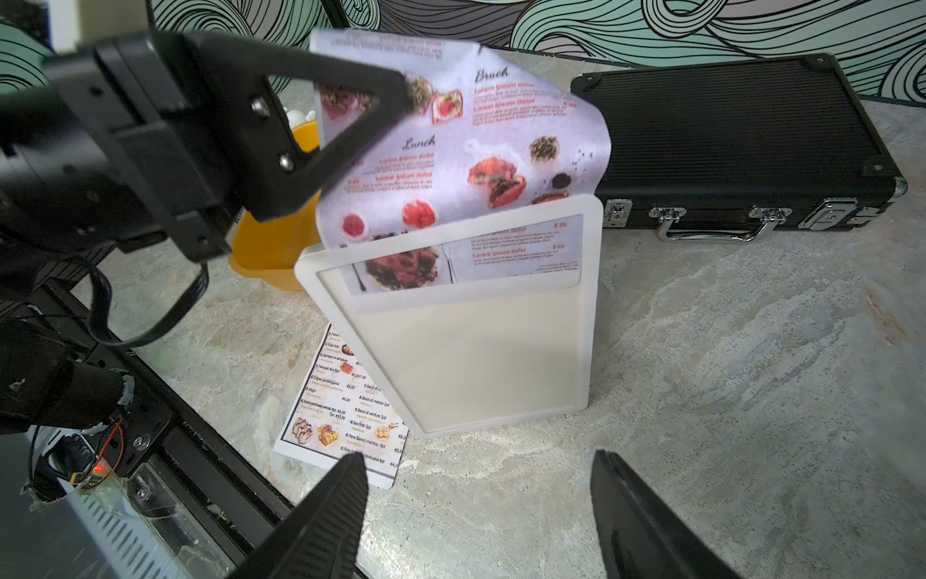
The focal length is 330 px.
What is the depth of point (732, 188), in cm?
32.5
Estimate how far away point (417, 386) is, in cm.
25.3
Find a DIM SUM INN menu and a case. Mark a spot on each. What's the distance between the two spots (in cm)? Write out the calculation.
DIM SUM INN menu: at (342, 415), depth ≈ 34.3 cm
Case: at (747, 147), depth ≈ 34.2 cm
Gap across the image ≈ 50.1 cm
Depth gap = 34.3 - 34.2 = 0.1 cm
Distance = √(gap across the image² + depth gap²) = √(50.1² + 0.1²) = 50.1 cm
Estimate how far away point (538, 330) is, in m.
0.223
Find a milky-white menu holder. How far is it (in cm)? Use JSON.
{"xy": [483, 360], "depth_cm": 23.9}
